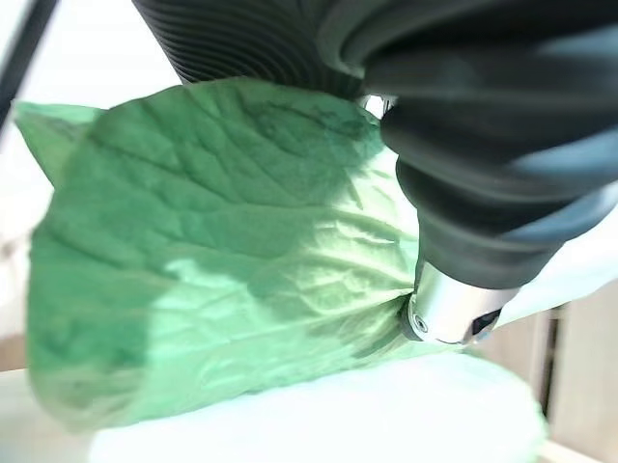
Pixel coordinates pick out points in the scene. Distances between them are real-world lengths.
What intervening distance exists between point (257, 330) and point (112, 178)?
1.93 inches

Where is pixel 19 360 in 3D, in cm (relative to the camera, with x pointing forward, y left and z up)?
(11.3, 11.1, -4.2)

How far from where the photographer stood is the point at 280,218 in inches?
2.96

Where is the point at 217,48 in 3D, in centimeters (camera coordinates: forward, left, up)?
(6.6, 2.1, 4.4)

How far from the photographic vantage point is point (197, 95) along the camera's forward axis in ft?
0.229

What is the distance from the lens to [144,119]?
0.066 m

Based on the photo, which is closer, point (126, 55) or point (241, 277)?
point (241, 277)

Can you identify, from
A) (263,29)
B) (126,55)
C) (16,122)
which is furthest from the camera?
(126,55)

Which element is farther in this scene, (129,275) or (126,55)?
(126,55)

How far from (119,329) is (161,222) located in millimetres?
29

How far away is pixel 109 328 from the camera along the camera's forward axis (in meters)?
0.071

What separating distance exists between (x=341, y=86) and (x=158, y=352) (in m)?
0.083

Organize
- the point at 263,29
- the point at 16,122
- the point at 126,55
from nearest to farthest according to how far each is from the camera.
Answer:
the point at 263,29
the point at 16,122
the point at 126,55

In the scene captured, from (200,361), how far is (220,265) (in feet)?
0.098

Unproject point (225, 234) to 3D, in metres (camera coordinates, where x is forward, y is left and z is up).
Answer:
(0.069, 0.020, 0.003)

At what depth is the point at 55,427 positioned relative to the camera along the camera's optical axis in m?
0.082

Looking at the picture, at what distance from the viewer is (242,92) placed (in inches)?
2.89

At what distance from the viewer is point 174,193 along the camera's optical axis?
0.063 meters

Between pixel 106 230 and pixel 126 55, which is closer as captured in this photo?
pixel 106 230

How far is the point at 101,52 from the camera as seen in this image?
128 mm

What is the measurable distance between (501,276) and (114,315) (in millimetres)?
86

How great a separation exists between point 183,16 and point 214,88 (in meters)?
0.014

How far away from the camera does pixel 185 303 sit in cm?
7.6
